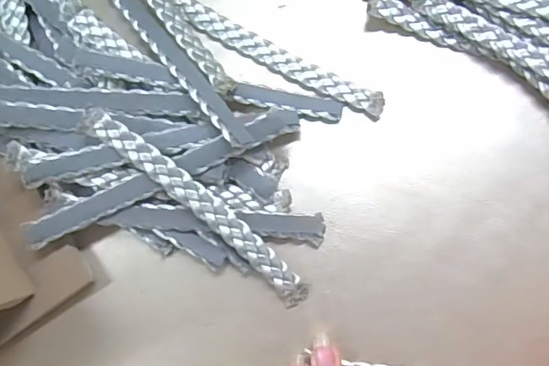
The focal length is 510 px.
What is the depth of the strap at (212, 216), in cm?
24.8
